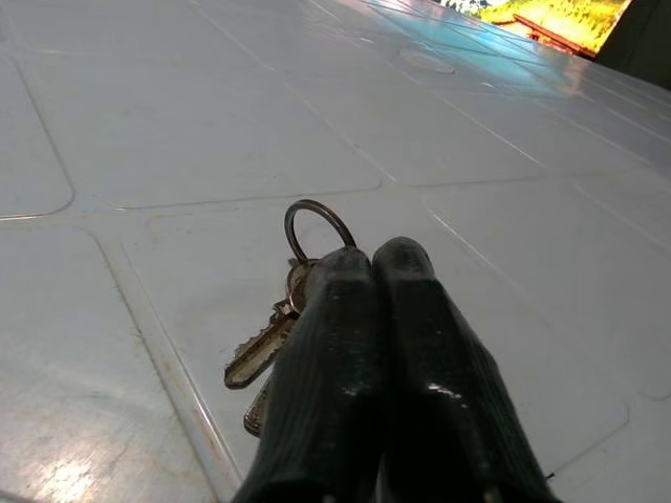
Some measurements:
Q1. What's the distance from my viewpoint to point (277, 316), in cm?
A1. 10.3 cm

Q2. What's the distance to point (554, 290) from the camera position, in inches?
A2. 5.8 in

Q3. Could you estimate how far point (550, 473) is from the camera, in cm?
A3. 9.3 cm

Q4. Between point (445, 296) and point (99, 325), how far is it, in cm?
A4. 7.4 cm

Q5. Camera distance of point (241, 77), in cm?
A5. 21.3 cm

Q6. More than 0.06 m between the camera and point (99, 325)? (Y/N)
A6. Y

